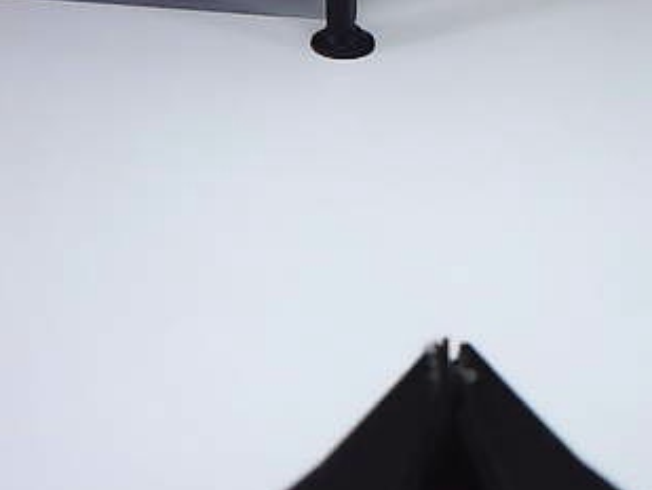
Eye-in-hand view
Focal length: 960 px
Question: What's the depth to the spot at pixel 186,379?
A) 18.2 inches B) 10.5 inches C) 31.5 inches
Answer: B

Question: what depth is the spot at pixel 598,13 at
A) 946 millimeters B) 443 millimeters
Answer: B

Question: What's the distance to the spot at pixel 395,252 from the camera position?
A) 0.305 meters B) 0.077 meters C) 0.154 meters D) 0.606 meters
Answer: A

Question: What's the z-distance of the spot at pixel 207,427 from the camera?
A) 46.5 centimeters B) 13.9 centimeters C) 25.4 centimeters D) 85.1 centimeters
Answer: C

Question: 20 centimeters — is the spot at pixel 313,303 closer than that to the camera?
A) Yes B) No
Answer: B

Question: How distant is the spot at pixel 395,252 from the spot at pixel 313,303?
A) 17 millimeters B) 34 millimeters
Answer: B

